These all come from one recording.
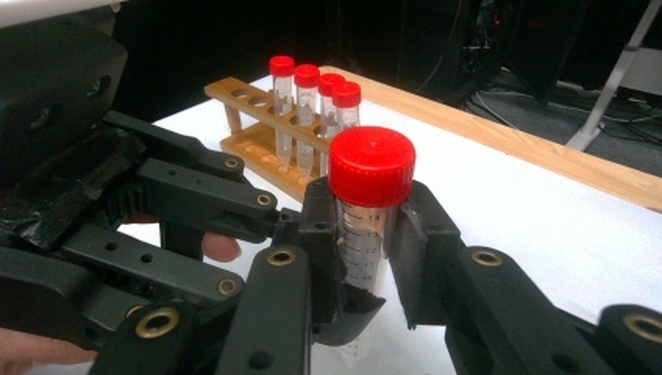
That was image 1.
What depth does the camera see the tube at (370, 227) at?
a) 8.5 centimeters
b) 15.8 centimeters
a
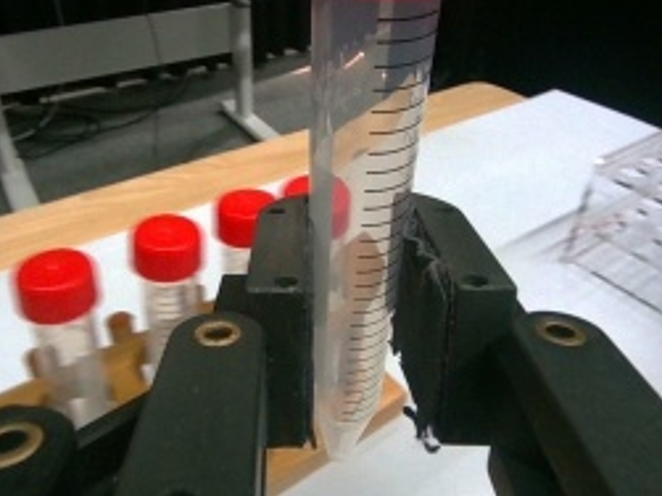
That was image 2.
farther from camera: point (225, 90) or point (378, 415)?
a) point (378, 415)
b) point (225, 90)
b
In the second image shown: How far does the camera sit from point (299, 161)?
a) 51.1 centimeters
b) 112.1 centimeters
a
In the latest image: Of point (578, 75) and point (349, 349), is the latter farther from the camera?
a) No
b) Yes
a
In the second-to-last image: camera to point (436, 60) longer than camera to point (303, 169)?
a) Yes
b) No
a
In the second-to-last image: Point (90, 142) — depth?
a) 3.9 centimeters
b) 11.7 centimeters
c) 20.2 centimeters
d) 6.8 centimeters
b
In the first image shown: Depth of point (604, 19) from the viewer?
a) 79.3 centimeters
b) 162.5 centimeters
b
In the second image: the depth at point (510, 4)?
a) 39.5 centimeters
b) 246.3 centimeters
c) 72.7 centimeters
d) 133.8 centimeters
d
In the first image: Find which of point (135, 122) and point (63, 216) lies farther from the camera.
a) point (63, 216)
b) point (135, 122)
b
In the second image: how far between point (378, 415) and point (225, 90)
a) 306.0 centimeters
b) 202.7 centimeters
b
